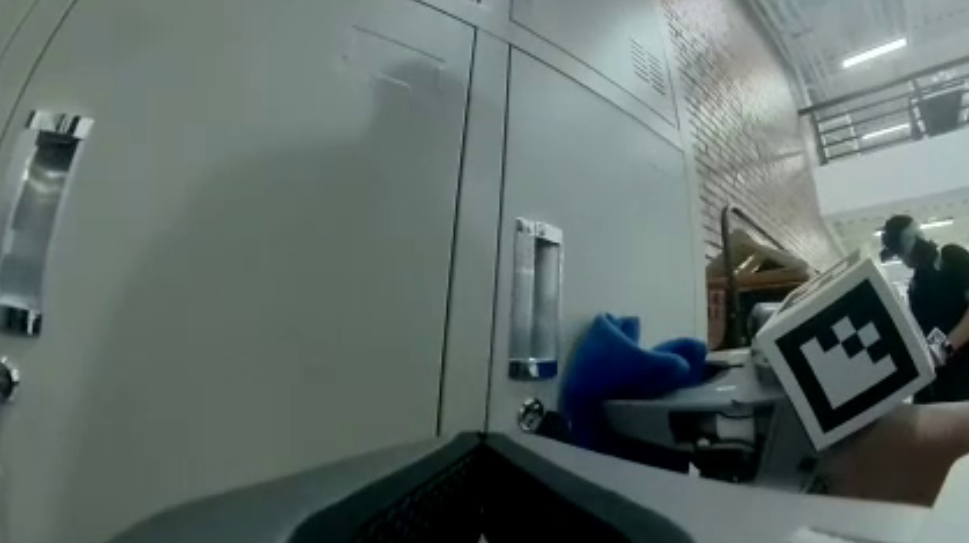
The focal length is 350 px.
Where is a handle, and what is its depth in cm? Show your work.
Pixel: (533, 299)
Edges: (531, 381), (541, 222)
Size in pixels = sqrt((541 - 531)**2 + (381 - 222)**2) = 159 px
Actual size ~ 10.9 cm
Depth = focal length * actual size / size in pixels = 350 * 10.9 / 159 = 24.0 cm
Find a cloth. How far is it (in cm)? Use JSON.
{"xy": [625, 356], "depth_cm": 20.6}
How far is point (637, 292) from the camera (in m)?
0.294
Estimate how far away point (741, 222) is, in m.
1.050
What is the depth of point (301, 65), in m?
0.168
